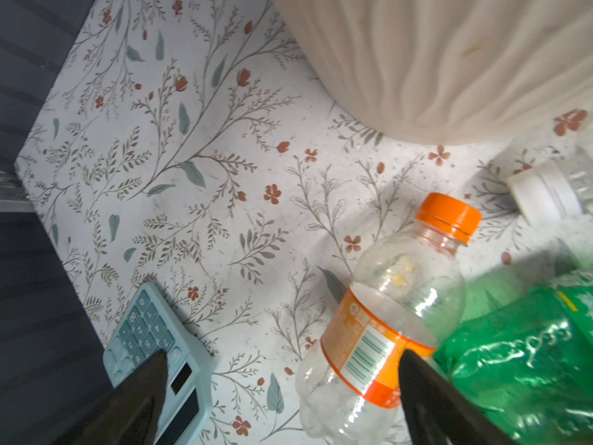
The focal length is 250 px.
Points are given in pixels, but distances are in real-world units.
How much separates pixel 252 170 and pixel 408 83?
0.499 feet

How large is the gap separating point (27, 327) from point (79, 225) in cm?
14.7

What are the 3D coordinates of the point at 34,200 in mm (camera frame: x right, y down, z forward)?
(-379, -29, 337)

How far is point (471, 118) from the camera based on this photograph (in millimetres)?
126

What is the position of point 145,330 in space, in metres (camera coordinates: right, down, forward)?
(-0.156, 0.104, 0.247)

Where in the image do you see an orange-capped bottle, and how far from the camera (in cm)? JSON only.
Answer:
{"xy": [387, 308], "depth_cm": 14.6}

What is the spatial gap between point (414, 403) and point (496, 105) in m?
0.114

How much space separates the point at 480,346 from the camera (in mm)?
148

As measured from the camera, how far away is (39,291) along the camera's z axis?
0.344 metres

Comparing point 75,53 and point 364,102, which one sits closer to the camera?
point 364,102

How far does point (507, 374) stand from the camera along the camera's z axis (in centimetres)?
14.1

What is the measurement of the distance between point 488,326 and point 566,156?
0.108 m

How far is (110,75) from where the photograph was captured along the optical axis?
284mm

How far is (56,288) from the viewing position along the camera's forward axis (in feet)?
1.193

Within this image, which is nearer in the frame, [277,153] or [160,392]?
[160,392]

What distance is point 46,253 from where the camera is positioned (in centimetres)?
38.5

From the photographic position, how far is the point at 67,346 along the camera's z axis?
0.327 m

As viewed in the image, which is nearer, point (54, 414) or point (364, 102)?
point (364, 102)
